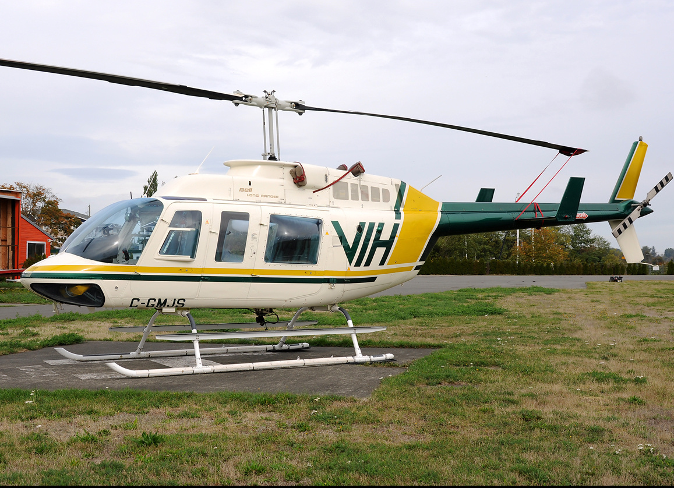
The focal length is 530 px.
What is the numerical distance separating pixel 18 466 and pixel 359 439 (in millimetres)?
3041

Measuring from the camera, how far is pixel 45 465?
4.50 metres

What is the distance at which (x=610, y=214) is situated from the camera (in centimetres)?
1274

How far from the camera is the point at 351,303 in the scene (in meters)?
21.1

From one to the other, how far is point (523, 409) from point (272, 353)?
5962 mm

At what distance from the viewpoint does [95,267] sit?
8176 mm

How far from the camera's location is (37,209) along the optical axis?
5405cm

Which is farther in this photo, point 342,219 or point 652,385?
point 342,219

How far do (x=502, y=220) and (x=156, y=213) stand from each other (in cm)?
735

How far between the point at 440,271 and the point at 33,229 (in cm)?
3886

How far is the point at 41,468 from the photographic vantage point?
442cm

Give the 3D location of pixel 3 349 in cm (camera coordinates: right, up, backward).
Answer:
(-649, -206, -1028)

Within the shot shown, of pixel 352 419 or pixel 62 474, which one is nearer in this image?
pixel 62 474

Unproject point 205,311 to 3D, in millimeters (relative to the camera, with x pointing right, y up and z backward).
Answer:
(-4425, -2271, -17870)

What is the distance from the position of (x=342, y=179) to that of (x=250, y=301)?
9.88ft

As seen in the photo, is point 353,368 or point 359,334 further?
point 359,334

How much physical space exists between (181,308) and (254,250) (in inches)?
62.7

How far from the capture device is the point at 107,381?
7990 millimetres

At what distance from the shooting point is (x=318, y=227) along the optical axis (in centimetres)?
994

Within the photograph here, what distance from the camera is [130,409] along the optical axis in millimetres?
6329

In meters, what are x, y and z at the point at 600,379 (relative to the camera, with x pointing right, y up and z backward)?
(3.93, -2.02, -7.89)

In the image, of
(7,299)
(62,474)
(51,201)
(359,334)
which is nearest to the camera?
(62,474)

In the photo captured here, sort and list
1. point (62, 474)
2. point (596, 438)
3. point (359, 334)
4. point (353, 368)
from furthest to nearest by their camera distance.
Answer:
point (359, 334)
point (353, 368)
point (596, 438)
point (62, 474)
